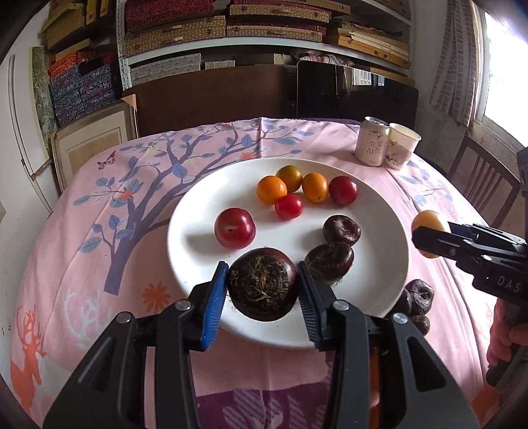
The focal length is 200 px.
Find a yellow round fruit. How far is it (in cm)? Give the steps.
Location: (290, 175)
Opposite edges: (283, 167), (298, 188)
Size in the image = sqrt((298 - 283)**2 + (188 - 167)**2) = 26 px
Actual size ~ 3.5 cm
Depth = focal length * actual size / size in the image = 200 * 3.5 / 26 = 26.9 cm
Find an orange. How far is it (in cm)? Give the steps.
Location: (272, 188)
Opposite edges: (259, 198), (282, 180)
Size in the image = sqrt((282 - 259)**2 + (198 - 180)**2) = 29 px
Actual size ~ 3.5 cm
Depth = focal length * actual size / size in the image = 200 * 3.5 / 29 = 24.1 cm
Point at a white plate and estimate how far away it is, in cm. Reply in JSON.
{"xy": [373, 285], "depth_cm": 16.6}
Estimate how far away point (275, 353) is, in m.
0.138
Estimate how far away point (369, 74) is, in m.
0.844
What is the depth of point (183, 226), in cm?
20.1
